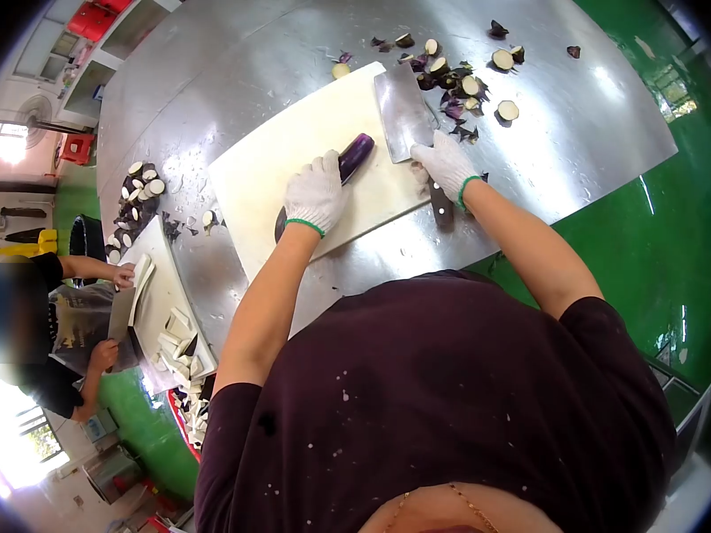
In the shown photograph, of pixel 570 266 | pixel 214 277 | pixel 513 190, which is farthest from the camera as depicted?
pixel 214 277

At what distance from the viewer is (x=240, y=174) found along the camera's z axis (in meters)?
0.513

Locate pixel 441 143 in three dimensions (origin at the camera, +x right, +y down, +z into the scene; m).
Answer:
(0.128, -0.189, 0.370)

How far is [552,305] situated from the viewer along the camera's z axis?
0.795 ft

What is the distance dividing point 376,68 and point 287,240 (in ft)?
1.294

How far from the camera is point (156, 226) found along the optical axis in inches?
23.24

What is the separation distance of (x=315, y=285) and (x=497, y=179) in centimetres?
38.6

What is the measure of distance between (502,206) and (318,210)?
9.90 inches

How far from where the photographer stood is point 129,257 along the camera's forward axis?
0.621 m

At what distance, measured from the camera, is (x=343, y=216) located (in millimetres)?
470

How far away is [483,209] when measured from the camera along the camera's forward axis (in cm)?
33.1

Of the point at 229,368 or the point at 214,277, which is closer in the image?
the point at 229,368

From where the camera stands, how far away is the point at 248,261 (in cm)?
51.0

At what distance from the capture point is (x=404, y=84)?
1.356 ft

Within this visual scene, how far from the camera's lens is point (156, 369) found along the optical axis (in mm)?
599

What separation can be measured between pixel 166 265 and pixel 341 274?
0.482 meters

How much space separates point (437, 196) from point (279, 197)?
284 millimetres

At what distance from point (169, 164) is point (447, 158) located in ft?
2.316

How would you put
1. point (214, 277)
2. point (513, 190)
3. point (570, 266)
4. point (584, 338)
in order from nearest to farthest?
point (584, 338), point (570, 266), point (513, 190), point (214, 277)

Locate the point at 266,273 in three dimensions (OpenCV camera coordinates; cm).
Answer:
(-11.4, 0.9, 33.9)

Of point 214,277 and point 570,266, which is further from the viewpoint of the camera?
point 214,277

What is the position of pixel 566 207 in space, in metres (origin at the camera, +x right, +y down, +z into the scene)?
(0.397, -0.117, 0.394)
